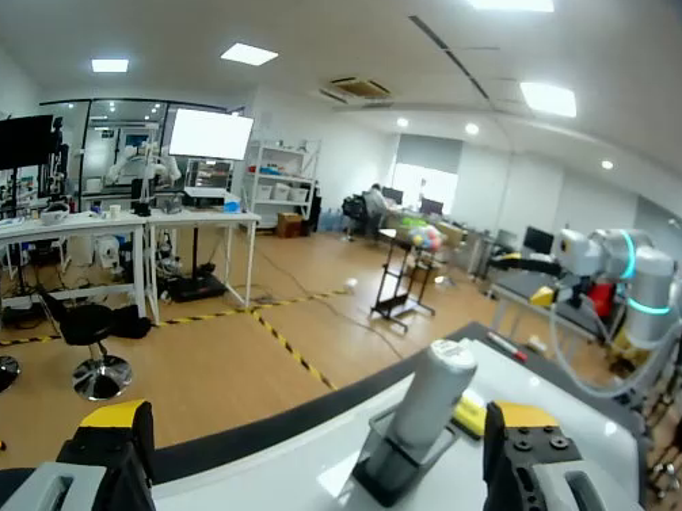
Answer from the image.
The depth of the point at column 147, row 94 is 375.4 centimetres.
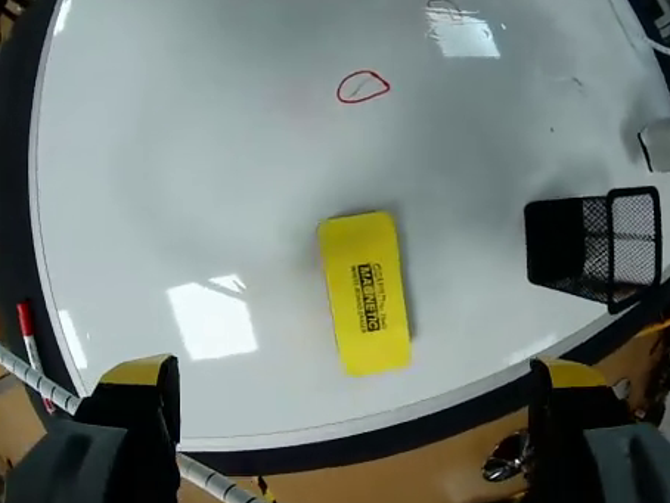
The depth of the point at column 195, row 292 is 22.0 centimetres.
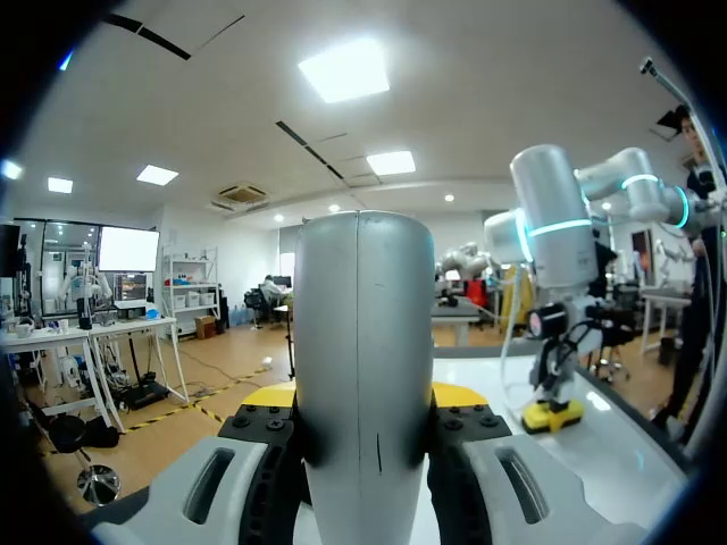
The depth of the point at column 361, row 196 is 422.8 centimetres.
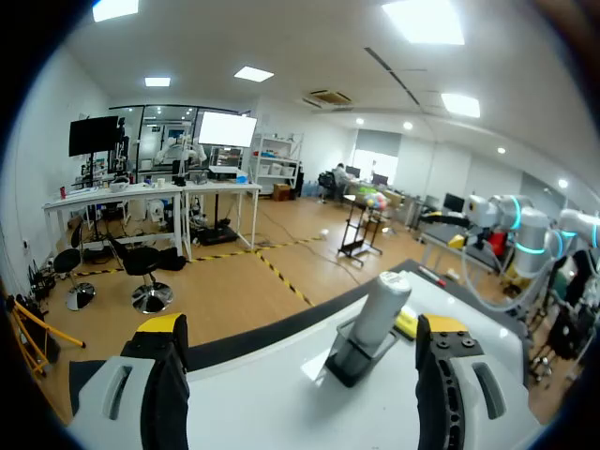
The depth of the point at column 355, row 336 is 23.6 centimetres.
